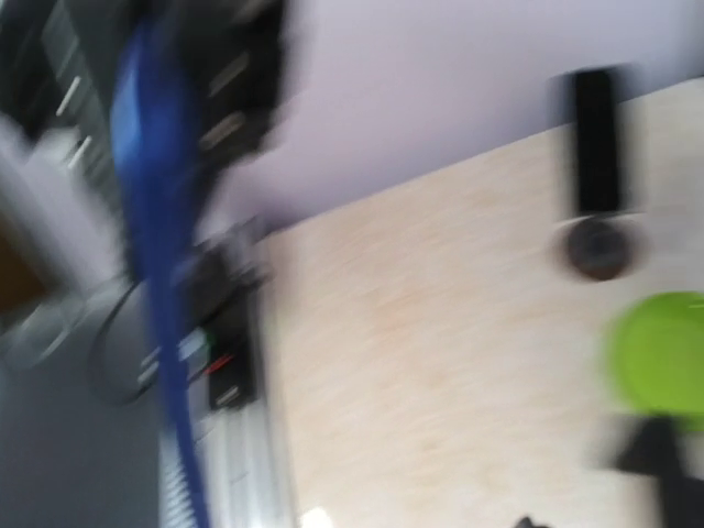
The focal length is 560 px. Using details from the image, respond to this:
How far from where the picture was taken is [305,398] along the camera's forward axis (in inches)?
23.03

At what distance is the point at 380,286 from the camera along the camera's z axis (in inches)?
26.11

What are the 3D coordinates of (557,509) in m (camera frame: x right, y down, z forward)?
(0.175, 0.203, 0.427)

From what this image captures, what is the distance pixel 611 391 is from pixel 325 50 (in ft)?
1.696

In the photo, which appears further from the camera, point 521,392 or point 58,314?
point 58,314

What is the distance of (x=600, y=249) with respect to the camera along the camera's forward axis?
581mm

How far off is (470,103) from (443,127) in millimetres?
50

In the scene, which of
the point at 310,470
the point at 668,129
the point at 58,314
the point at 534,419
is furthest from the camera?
the point at 58,314

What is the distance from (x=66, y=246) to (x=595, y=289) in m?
0.727

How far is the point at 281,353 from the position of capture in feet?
2.097

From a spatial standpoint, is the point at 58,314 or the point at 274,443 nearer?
the point at 274,443

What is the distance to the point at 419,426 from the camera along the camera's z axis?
0.523 metres

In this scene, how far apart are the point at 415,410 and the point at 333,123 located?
16.26 inches

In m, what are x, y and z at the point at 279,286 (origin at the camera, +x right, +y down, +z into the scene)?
(-0.086, 0.028, 0.718)

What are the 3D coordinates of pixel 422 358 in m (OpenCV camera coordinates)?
(0.079, 0.097, 0.575)

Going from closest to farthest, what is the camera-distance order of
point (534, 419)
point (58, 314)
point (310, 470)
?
point (534, 419) < point (310, 470) < point (58, 314)

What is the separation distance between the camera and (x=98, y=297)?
0.824 m

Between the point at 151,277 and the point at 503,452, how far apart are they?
44.6 cm

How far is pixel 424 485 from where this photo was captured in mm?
480

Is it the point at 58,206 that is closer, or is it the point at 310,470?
the point at 310,470

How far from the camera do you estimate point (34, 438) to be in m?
0.661

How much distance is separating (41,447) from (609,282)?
27.90 inches

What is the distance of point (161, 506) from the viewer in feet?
1.775
